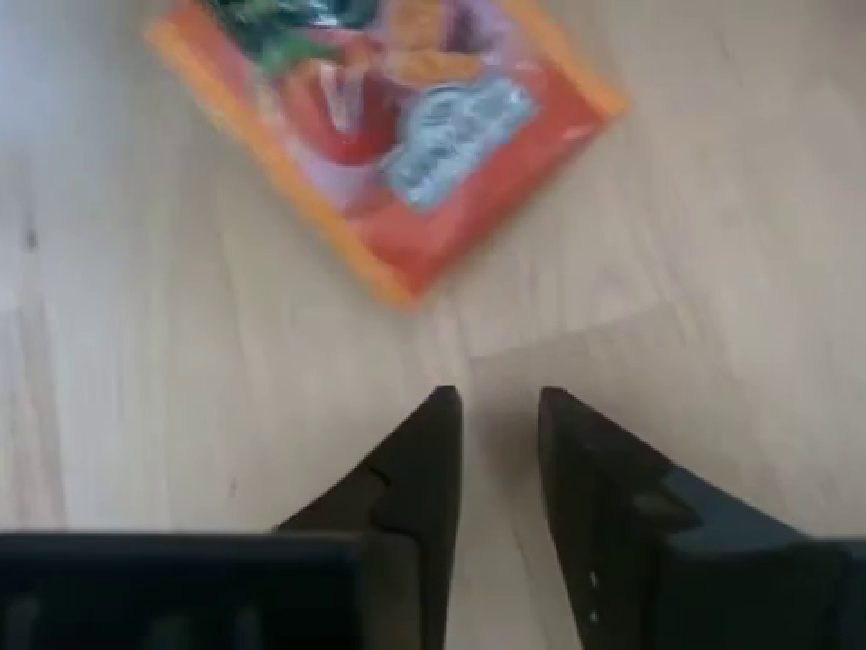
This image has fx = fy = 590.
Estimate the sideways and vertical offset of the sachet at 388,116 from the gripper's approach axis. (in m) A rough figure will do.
0.02 m left / 0.05 m up
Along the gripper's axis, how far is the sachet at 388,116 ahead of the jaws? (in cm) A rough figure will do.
Approximately 2 cm
